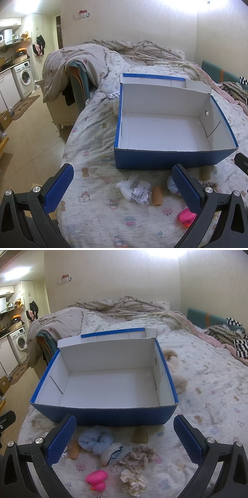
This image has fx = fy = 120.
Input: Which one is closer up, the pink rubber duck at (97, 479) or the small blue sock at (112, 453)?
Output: The pink rubber duck, I think.
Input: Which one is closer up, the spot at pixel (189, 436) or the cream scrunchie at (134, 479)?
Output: The spot at pixel (189, 436), I think.
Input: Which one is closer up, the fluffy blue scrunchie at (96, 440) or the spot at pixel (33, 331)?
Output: The fluffy blue scrunchie at (96, 440), I think.
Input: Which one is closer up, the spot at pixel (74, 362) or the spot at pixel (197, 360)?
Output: The spot at pixel (74, 362), I think.
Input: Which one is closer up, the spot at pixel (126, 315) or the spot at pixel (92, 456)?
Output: The spot at pixel (92, 456), I think.
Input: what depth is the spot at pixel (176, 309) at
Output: Looks like 1.591 meters.
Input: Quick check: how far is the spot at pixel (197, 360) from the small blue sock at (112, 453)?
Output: Best guess: 0.555 meters.
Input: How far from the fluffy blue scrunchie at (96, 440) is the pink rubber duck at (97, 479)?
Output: 0.095 meters or so.
